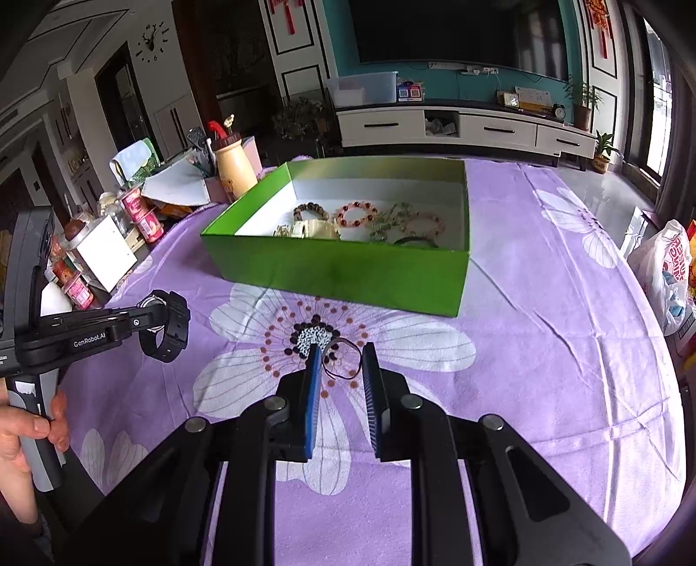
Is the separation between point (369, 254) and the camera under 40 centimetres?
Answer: Yes.
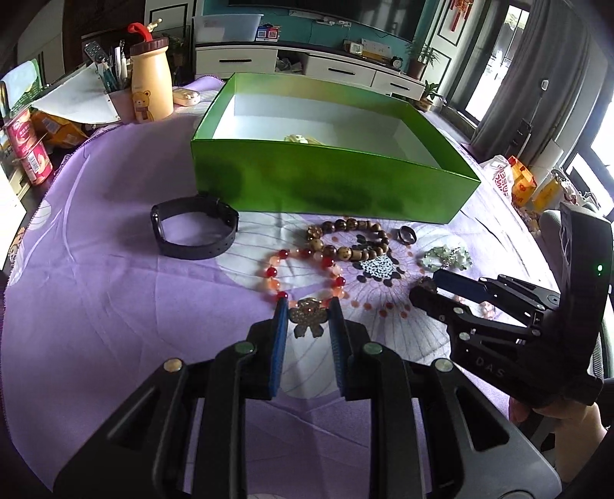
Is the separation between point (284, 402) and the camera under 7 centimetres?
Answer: No.
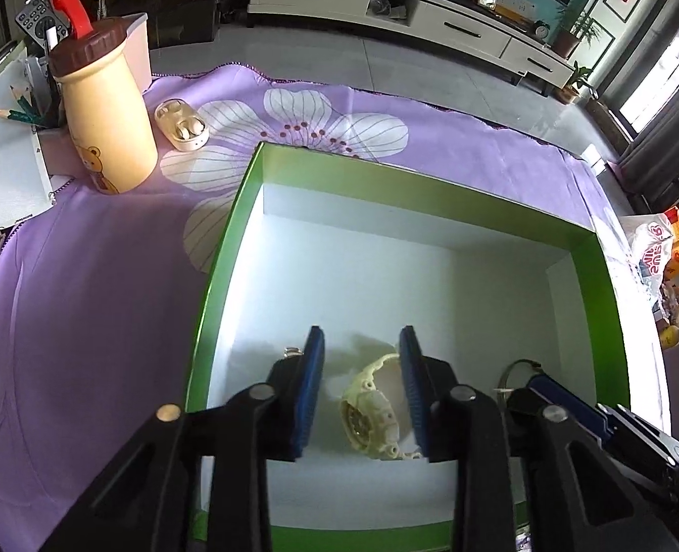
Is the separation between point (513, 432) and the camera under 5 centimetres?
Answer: No.
